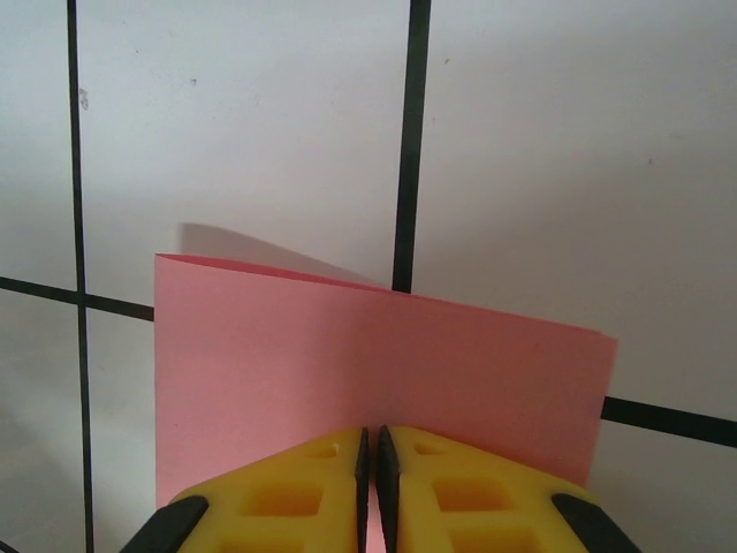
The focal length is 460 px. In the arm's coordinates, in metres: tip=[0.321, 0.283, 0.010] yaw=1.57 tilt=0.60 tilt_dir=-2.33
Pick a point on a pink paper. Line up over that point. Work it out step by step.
Pink paper: pixel (274, 357)
Going straight down, the gripper lands at: (378, 449)
Error right in the image ~ -0.022 m
Error up in the image ~ 0.019 m
Image right, in the arm's axes = (cos(yaw), sin(yaw)) = (cos(1.57), sin(1.57)) = (0.001, 1.000)
Image up, in the arm's axes = (-sin(yaw), cos(yaw)) = (-1.000, 0.001)
Move = error right * image right + error up * image up = -0.022 * (0.001, 1.000) + 0.019 * (-1.000, 0.001) = (-0.019, -0.022) m
Target = tip + move = (0.321, 0.283) + (-0.019, -0.022) = (0.302, 0.261) m
Distance to move = sqrt((-0.019)**2 + (-0.022)**2) = 0.029 m
Lined up before the move (within 0.02 m)? 0.029 >= 0.02, so no
